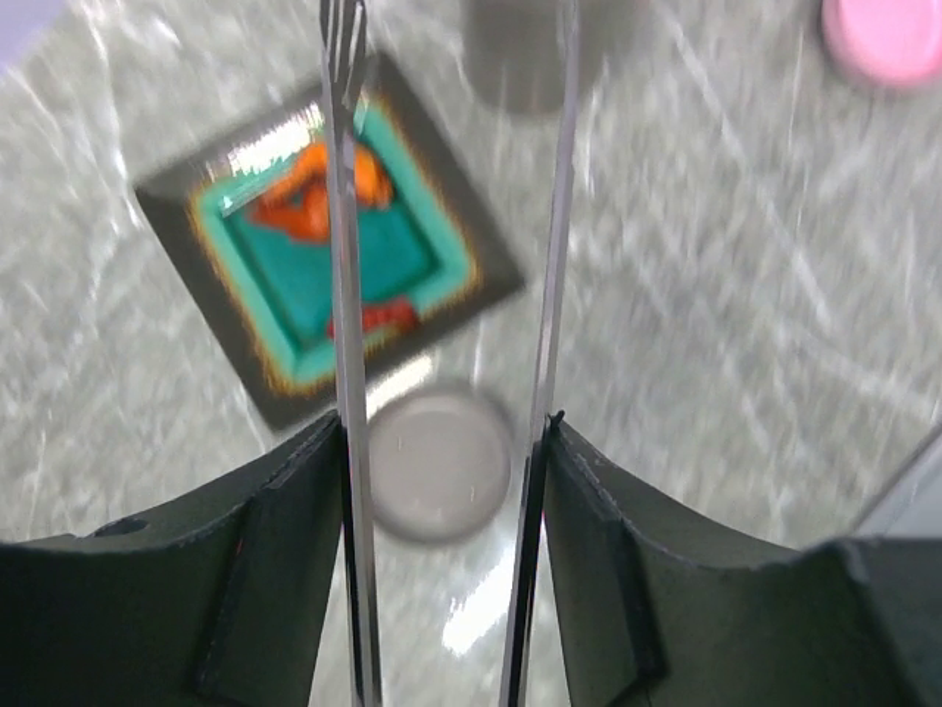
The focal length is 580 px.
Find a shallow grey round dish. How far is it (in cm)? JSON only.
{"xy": [439, 441], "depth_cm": 41.4}
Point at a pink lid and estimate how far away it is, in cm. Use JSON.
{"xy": [888, 40], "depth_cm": 41.7}
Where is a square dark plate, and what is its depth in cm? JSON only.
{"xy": [433, 249], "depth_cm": 41.5}
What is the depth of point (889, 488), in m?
0.414
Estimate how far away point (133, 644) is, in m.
0.058
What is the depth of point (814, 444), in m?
0.417
